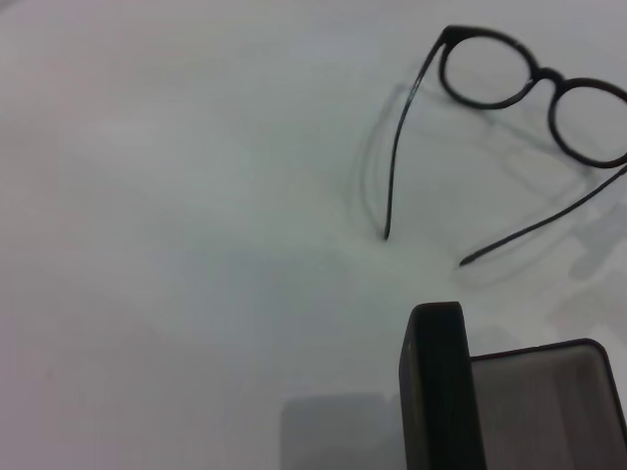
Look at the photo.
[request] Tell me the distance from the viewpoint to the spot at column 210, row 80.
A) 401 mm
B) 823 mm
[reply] A)
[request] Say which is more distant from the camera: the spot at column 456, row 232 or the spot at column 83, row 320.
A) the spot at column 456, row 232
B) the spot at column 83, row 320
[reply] A)
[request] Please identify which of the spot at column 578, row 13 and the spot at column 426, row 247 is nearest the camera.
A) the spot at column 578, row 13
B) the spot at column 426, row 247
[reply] B)
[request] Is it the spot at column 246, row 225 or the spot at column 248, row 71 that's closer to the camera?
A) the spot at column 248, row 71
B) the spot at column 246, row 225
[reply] B)
